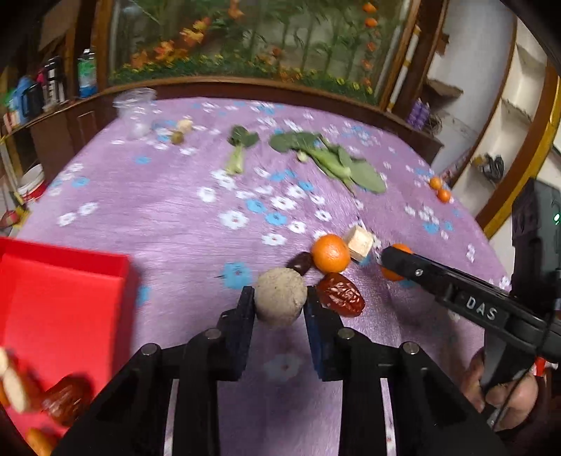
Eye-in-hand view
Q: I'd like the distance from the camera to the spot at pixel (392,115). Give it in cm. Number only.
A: 120.5
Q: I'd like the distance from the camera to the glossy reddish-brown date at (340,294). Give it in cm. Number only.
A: 15.9
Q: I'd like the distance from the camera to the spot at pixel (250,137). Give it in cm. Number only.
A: 34.6
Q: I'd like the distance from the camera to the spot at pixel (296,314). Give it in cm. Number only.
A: 10.5
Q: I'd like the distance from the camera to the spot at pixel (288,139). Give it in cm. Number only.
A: 35.5
